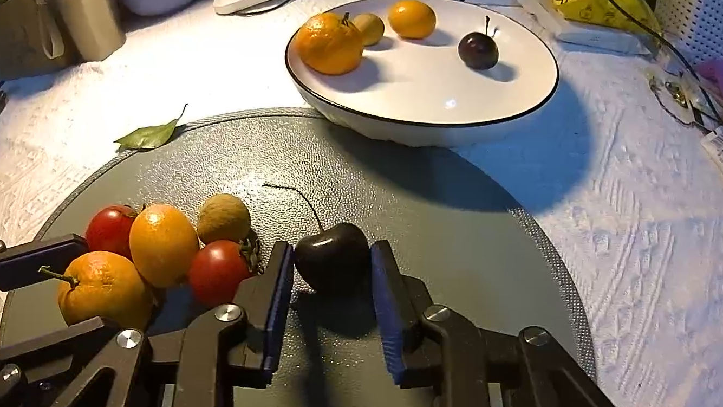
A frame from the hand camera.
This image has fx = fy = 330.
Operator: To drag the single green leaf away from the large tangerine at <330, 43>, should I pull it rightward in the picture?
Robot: No.
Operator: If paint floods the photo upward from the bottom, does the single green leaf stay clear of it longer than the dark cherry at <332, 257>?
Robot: Yes.
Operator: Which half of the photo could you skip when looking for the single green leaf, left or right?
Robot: Right.
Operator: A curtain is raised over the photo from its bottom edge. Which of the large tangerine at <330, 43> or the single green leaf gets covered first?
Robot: The single green leaf.
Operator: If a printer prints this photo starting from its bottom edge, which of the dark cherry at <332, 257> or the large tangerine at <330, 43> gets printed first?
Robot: The dark cherry.
